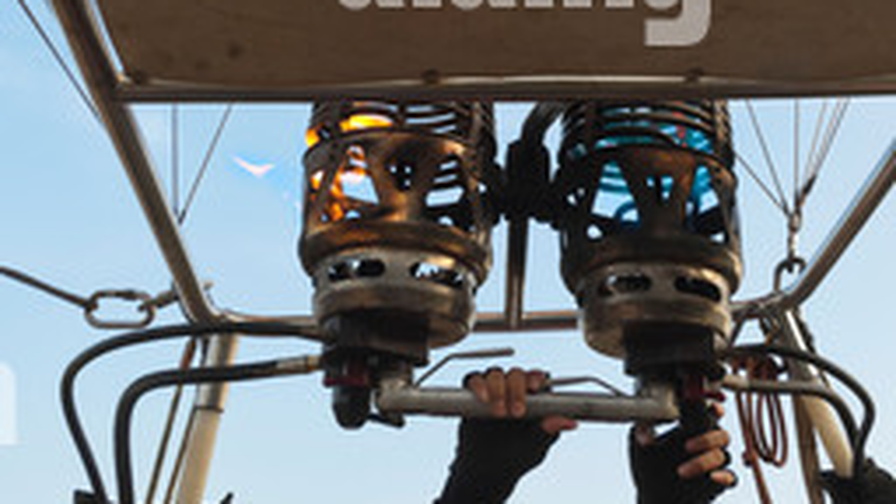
approx. length of the metal support rod at pixel (533, 407) - 0.33 m
width of the metal support rod at pixel (533, 407) - 0.03 m
the metal support rod at pixel (533, 407) z-depth - 2.38 m
